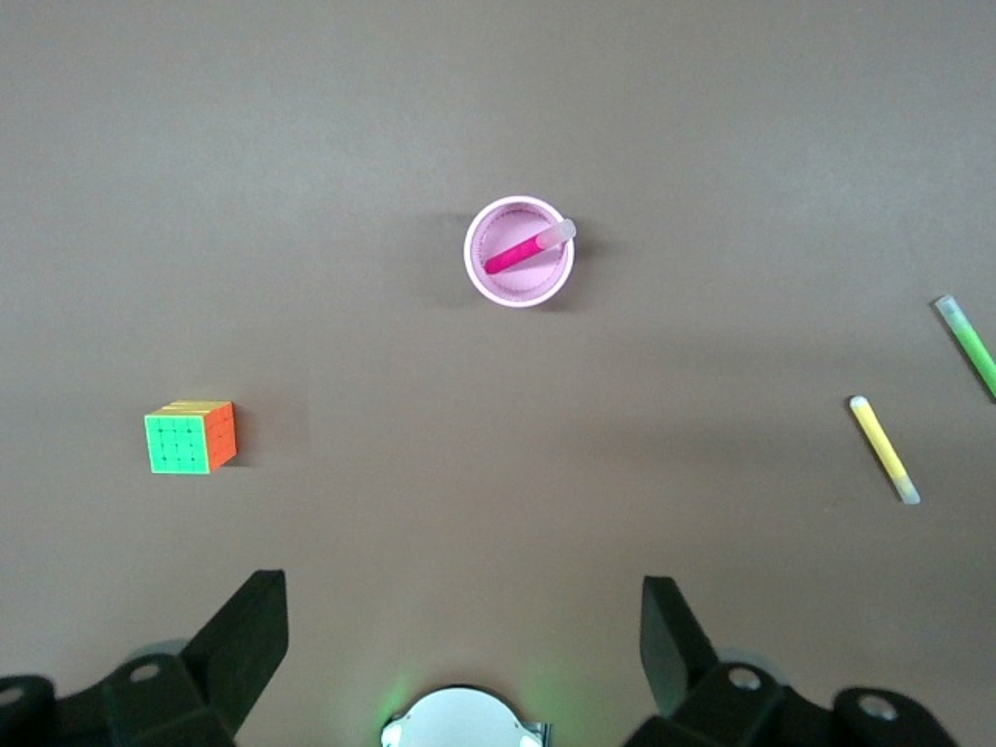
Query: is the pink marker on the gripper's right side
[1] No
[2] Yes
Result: [2] Yes
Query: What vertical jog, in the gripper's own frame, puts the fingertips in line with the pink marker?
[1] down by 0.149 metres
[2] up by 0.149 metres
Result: [2] up by 0.149 metres
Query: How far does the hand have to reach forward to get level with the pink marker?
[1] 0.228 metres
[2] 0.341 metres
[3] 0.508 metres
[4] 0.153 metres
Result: [2] 0.341 metres
